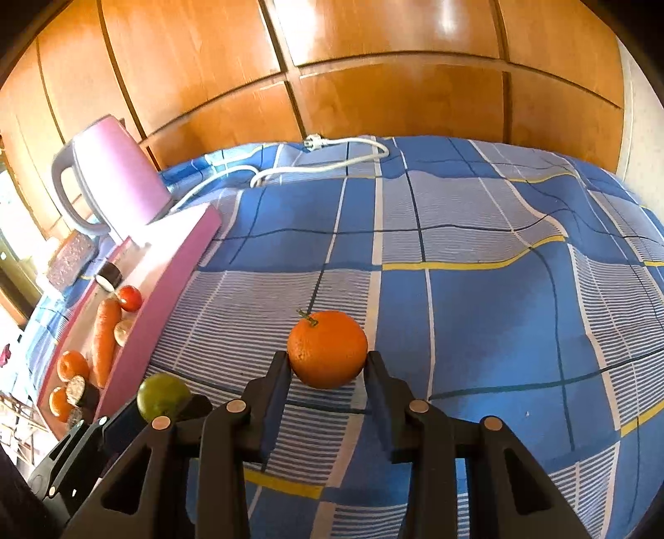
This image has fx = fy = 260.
what's the real distance the surface at [511, 392] to the surface at [428, 107]
Roughly is fine.
Just about 45cm.
what's the real distance the surface at [277, 285] to the surface at [469, 333]
Roughly is fine.
Just about 15cm.
what's the real distance the surface at [165, 371] to the surface at [279, 326]
Roughly is fine.
Just about 10cm.
